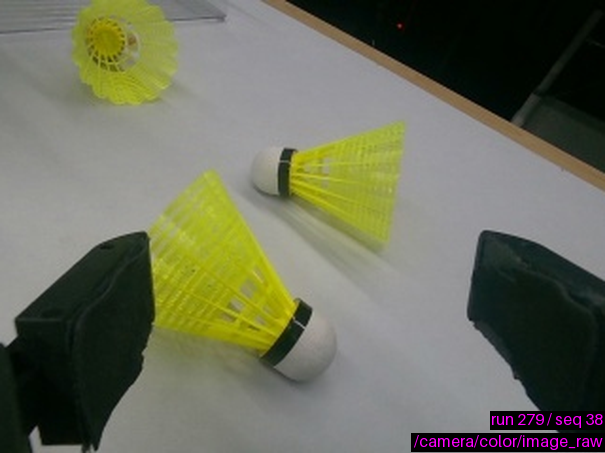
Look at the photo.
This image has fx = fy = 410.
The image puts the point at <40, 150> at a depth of 211 millimetres.
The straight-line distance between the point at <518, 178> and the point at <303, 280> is 227 millimetres.
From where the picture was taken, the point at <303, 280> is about 199 millimetres away.
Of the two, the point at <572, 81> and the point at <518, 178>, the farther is the point at <572, 81>.
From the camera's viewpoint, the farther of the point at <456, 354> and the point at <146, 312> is the point at <456, 354>.
